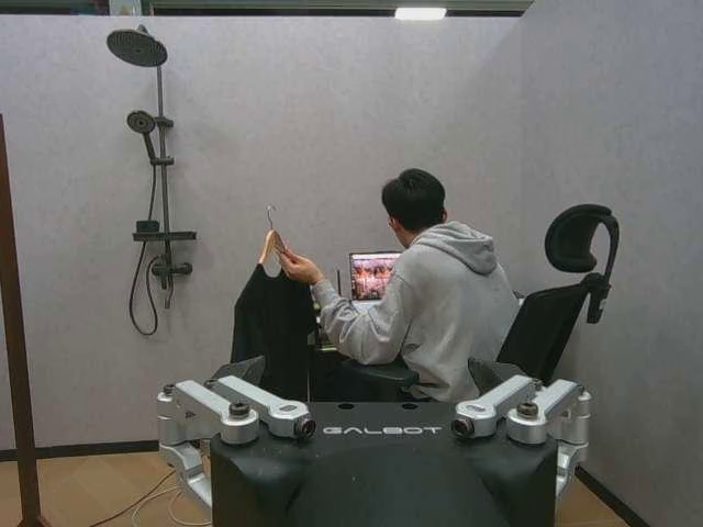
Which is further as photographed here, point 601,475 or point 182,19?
point 182,19

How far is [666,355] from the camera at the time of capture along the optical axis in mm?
1362

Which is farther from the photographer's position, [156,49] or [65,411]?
[65,411]

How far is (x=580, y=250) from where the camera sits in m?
1.11

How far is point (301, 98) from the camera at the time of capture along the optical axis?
2.18 metres

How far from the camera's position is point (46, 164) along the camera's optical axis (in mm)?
2115

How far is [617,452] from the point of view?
1598mm

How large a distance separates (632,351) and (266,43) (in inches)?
82.97

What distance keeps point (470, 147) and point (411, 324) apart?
141.3 centimetres

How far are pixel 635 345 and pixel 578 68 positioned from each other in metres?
1.14

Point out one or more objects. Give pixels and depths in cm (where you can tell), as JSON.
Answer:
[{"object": "black T-shirt", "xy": [272, 331], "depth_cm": 124.5}, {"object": "light wooden hanger", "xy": [269, 245]}]

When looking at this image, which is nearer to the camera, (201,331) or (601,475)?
(601,475)

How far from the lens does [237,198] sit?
219.2 centimetres

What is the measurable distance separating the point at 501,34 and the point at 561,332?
5.760ft

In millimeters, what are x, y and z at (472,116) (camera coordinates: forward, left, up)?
(2246, -662, 782)

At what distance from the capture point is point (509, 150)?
89.40 inches

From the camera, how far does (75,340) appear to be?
2178 millimetres

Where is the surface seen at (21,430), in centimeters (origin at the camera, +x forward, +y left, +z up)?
(142.2, 108.4, -55.2)
